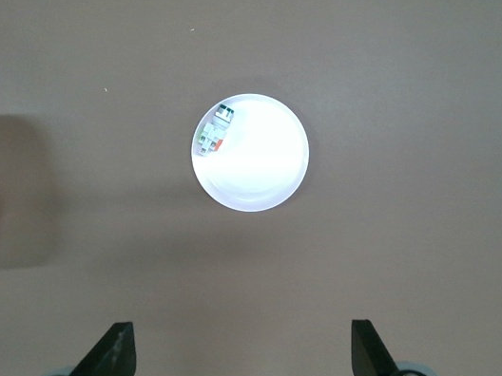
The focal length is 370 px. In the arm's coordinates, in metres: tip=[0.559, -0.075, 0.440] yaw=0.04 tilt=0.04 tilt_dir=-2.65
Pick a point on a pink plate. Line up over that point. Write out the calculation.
Pink plate: pixel (265, 178)
Going straight down, the gripper lands at: (268, 195)
Offset right in the picture ≈ -0.004 m
Offset up in the picture ≈ 0.026 m
Picture right, in the arm's axes = (cos(yaw), sin(yaw)) = (cos(0.04), sin(0.04)) = (0.999, 0.040)
Picture up, in the arm's axes = (-sin(yaw), cos(yaw)) = (-0.040, 0.999)
Move = offset right × picture right + offset up × picture up = -0.004 × (0.999, 0.040) + 0.026 × (-0.040, 0.999) = (-0.005, 0.026) m
Goal = tip + move = (0.559, -0.075) + (-0.005, 0.026) = (0.554, -0.049) m
Length of the move = √((-0.005)² + 0.026²) = 0.026 m
Lined up before moving (within 0.02 m)? 0.026 ≥ 0.02, so no
